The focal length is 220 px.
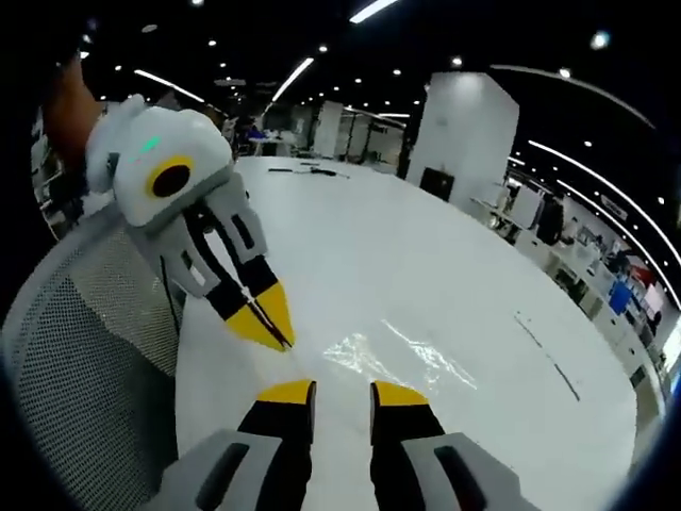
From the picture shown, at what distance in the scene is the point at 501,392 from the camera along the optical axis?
0.708 feet

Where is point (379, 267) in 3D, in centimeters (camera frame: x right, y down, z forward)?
(7.0, -0.6, 41.1)

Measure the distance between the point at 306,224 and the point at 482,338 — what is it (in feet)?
1.40

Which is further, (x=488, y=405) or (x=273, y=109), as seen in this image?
(x=273, y=109)

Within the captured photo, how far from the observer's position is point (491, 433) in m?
0.17

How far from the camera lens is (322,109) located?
4.22 meters

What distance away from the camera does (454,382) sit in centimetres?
22.7

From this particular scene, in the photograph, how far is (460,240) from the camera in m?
0.67

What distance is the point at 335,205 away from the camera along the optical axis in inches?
25.78

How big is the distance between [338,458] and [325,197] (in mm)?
697

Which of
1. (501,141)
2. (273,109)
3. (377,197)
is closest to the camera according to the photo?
(377,197)

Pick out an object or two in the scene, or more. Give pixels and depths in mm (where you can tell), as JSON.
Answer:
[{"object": "white pillar", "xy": [457, 138], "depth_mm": 1825}, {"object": "chair", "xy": [85, 362]}, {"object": "bag", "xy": [404, 359], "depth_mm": 249}]

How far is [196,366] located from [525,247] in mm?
2266

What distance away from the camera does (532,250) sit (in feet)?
4.79

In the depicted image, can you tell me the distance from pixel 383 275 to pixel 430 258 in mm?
172

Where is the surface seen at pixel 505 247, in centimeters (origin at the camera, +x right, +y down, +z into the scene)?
(72.5, -10.3, 79.6)

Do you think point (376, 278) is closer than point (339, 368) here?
No

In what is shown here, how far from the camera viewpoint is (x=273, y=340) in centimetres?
15.5
